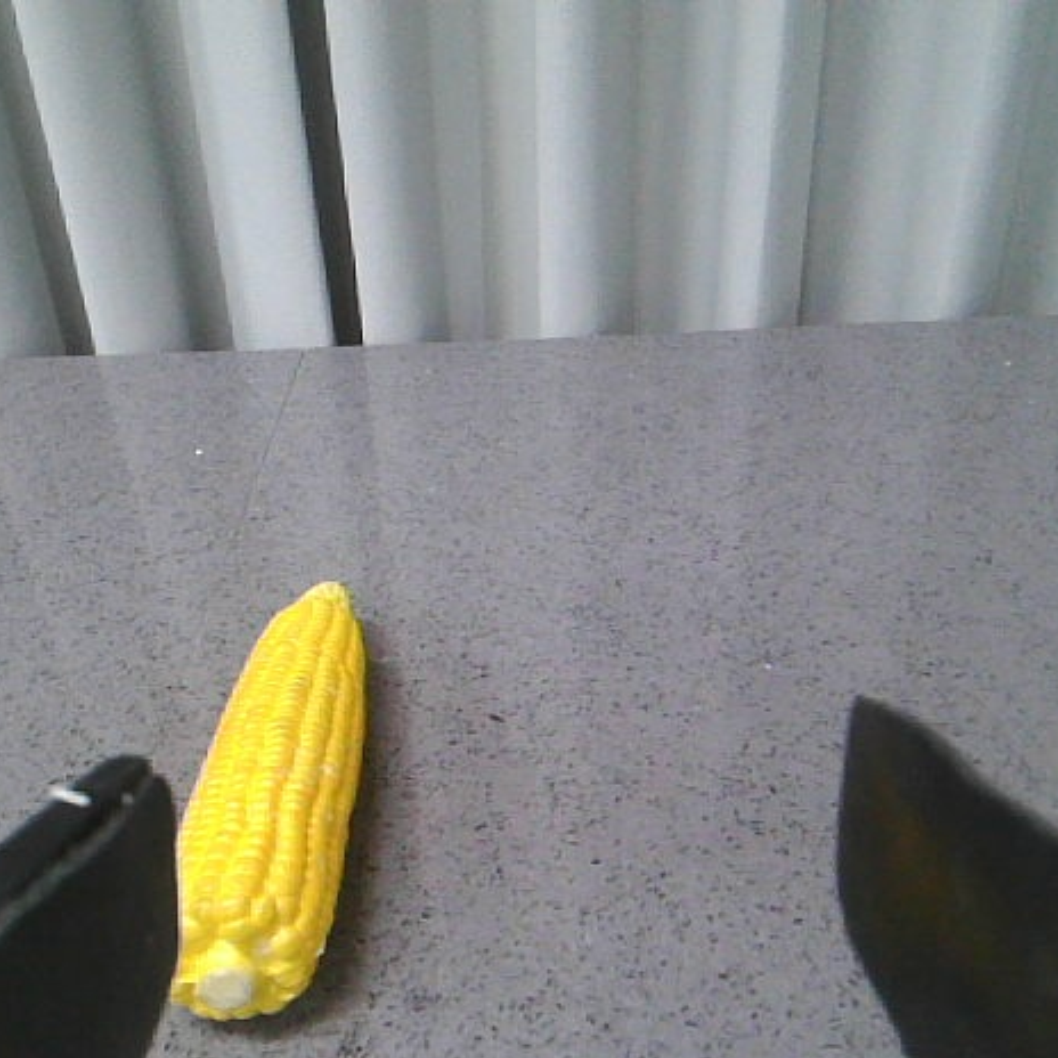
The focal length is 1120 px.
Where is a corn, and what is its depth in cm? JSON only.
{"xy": [263, 831], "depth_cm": 30.1}
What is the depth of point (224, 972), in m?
0.284
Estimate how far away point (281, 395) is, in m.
0.653
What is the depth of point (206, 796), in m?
0.318
